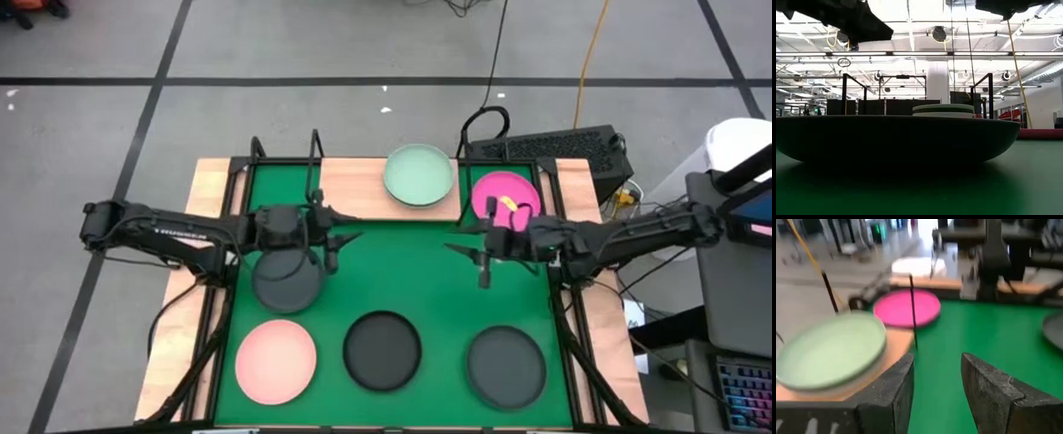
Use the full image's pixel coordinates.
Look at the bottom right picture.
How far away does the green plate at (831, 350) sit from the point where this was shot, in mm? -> Somewhere near 362 mm.
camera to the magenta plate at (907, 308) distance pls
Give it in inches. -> Roughly 22.6 in from the viewpoint.
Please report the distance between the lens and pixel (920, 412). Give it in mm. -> I'd say 326 mm.
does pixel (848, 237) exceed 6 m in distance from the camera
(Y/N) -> N.
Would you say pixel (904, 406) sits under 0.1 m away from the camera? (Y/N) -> Y.
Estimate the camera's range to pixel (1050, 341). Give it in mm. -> About 443 mm from the camera.
